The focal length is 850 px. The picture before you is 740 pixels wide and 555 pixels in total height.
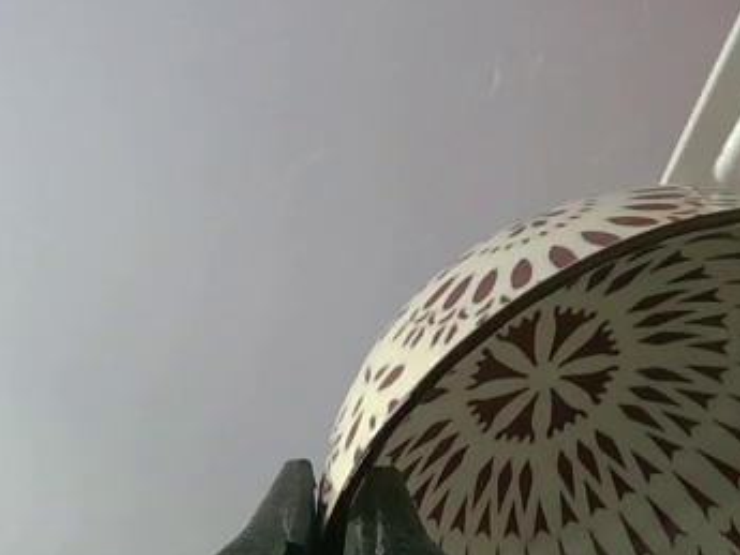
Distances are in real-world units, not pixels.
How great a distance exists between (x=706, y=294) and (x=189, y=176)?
1.211 feet

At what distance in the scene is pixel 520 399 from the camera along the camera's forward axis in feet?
0.578

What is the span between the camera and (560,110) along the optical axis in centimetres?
45.6

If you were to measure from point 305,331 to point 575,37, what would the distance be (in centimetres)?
21.4

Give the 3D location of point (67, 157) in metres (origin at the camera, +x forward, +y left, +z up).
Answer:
(0.498, 0.174, 0.068)

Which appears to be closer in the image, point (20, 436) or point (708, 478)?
point (708, 478)

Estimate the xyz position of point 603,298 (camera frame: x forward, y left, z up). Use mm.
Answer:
(167, -46, -4)

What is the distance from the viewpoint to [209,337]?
49.4cm

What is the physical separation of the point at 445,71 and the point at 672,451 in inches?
12.56

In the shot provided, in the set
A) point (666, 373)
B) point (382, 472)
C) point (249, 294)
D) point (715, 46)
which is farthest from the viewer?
point (249, 294)

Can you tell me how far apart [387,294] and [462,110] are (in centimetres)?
10.7

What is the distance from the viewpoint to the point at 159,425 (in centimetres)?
50.3

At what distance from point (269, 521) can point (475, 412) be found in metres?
0.072

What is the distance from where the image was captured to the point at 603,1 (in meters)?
0.449

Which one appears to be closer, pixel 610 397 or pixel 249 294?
pixel 610 397

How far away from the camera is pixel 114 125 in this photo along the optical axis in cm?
49.3

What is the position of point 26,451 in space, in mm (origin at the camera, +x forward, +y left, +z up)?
(516, 213, -107)

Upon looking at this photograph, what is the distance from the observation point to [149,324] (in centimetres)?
49.9

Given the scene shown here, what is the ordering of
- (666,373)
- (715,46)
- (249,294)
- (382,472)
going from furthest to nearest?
(249,294) > (715,46) > (666,373) > (382,472)

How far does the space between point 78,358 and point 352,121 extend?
216 millimetres

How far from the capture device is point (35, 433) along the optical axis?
1.687 ft

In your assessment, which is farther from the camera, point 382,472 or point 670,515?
point 670,515

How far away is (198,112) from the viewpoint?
0.485 metres
